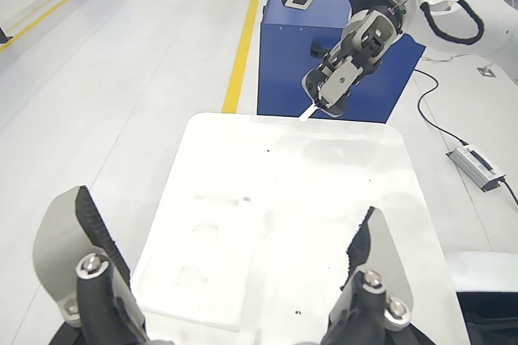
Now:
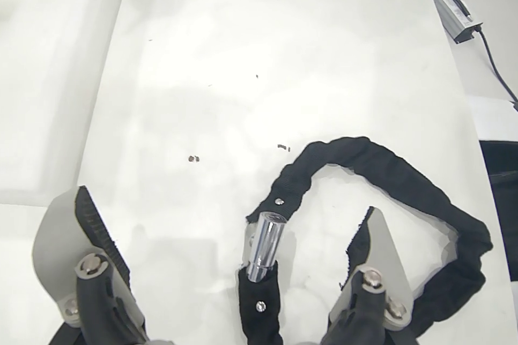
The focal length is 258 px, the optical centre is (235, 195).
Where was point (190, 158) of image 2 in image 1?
[295, 311]
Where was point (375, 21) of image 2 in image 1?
[393, 235]
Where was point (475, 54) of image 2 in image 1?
[502, 201]
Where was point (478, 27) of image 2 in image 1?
[501, 178]
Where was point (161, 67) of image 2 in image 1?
[279, 259]
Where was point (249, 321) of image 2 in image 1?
out of view
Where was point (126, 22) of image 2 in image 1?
[262, 231]
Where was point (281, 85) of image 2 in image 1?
[341, 273]
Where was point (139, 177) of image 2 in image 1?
[270, 319]
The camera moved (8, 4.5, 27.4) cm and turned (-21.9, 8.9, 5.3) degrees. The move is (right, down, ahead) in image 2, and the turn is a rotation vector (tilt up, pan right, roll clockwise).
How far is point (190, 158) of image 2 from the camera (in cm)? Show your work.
In image 1: (295, 311)
Lens distortion: small
With the camera's turn undone = (295, 311) rotated by (21.9, -8.9, -5.3) degrees = (255, 201)
Parallax in x = 255 - 190 = 65 px
Pixels from centre = 255 - 235 = 20 px
Depth = (focal length * move right - pixels from centre * move ahead) / parallax = (258 * 8 - 20 * 27.4) / 65 = (2064 - 548) / 65 = 1516 / 65 = 23.3 cm
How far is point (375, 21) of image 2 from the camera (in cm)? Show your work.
In image 1: (393, 235)
Lens distortion: too large to triangulate
Estimated depth ~ 28.1 cm
